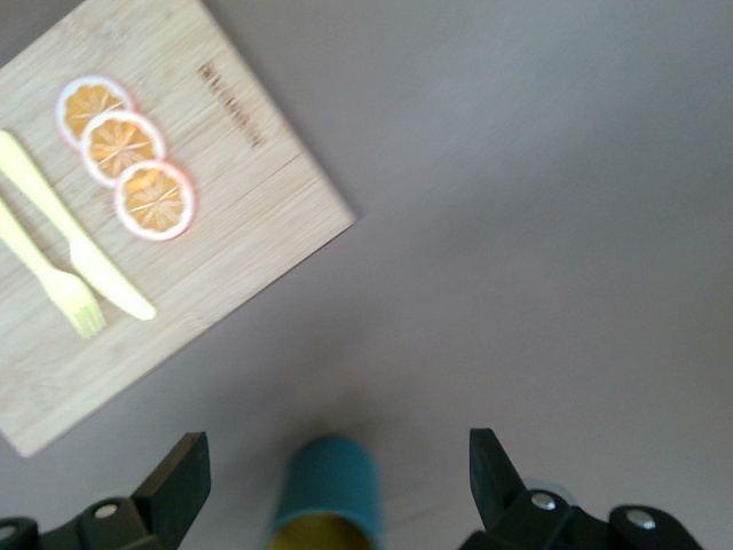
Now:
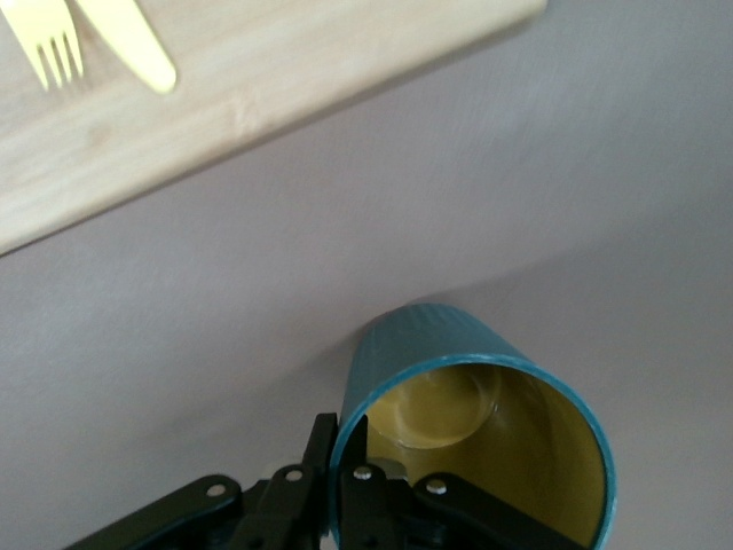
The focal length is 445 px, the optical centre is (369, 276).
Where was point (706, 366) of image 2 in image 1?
[511, 399]
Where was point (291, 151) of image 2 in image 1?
[231, 329]
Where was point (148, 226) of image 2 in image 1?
[158, 389]
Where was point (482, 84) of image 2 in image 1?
[332, 267]
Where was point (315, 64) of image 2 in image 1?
[230, 286]
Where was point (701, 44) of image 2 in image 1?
[455, 216]
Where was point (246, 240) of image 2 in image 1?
[217, 385]
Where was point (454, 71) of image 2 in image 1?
[313, 263]
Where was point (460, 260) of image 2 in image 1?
[346, 370]
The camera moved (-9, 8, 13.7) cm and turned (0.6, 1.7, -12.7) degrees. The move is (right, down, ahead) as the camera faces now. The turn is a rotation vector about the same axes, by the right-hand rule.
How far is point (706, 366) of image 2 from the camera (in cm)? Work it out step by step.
Same point in image 1: (511, 399)
Lens distortion: small
Corrected for the turn = (511, 399) rotated by (-0.6, -1.7, 12.7) degrees = (466, 430)
Shift in x = 466 − 706 = -240 px
Pixels from centre = 466 − 369 = 97 px
Depth = (focal length × move right − pixels from centre × move ahead) / shift = (445 × (-9) − 97 × 13.7) / (-240) = (-4005 − 1328.9) / (-240) = -5333.9 / (-240) = 22.2 cm
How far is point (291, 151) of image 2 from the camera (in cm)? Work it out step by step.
Same point in image 1: (231, 329)
Lens distortion: small
Corrected for the turn = (231, 329) rotated by (-0.6, -1.7, 12.7) degrees = (207, 301)
Shift in y = 301 − 151 = 150 px
Pixels from centre = 301 − 276 = 25 px
Depth = (focal length × move down − pixels from centre × move ahead) / shift = (445 × 8 − 25 × 13.7) / 150 = (3560 − 342.5) / 150 = 3217.5 / 150 = 21.4 cm
